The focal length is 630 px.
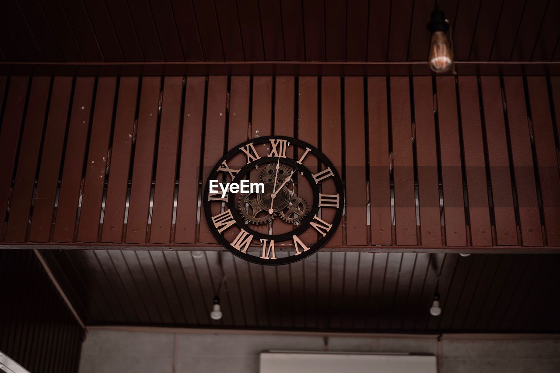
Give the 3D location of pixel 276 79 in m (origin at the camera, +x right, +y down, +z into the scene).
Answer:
(-0.03, -0.94, 5.56)

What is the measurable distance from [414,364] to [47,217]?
191 inches

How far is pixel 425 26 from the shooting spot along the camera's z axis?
505 centimetres

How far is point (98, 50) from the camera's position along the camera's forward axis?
5.39 m

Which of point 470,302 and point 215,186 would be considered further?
point 470,302

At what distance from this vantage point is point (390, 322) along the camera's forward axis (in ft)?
26.3

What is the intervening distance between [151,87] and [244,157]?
1113mm

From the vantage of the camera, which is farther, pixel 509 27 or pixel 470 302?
pixel 470 302

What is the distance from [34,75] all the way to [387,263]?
13.7ft

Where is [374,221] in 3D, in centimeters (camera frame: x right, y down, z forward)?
(76, 28, 504)

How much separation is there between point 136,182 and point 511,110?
3239mm

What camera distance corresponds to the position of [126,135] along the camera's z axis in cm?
542

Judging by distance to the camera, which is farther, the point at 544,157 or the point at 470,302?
the point at 470,302

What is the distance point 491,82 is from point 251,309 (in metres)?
4.08

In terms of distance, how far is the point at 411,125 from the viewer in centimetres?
537

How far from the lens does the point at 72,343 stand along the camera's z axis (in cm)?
782

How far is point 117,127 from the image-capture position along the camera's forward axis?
17.9 ft

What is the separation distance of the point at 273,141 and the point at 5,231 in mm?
2296

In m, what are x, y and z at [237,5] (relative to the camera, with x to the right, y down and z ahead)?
(-0.34, -1.44, 5.02)

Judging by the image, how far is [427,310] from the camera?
7.75m

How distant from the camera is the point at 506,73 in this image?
548 cm
